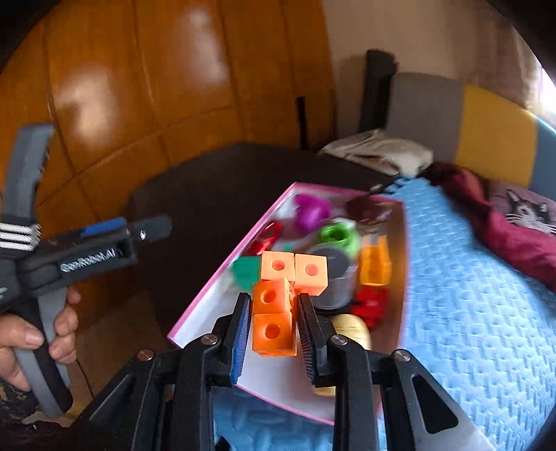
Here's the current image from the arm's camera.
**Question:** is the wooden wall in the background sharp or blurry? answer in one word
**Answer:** blurry

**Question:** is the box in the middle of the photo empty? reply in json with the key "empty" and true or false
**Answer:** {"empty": false}

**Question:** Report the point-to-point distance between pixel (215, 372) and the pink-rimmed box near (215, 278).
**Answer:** 15.6 centimeters

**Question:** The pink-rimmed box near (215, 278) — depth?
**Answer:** 21.5 centimeters

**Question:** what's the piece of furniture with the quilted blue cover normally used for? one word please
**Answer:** sleeping

